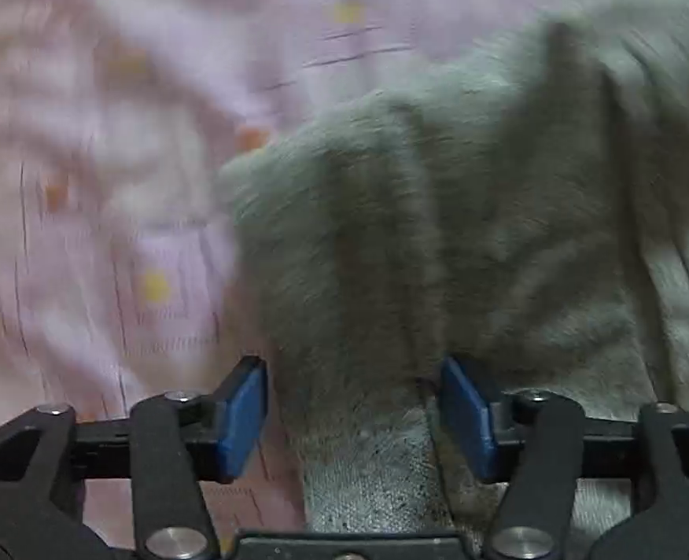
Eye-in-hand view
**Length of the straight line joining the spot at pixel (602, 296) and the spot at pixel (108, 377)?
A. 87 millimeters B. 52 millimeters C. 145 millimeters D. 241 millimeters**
C.

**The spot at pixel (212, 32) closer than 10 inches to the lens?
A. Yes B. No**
A.

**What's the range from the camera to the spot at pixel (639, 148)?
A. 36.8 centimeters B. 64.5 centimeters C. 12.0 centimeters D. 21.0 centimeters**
C.

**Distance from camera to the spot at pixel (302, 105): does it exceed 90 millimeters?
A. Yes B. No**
A.

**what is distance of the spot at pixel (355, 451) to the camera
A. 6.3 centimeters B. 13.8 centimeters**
B.

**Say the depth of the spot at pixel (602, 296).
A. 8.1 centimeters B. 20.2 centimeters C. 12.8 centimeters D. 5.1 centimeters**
C.

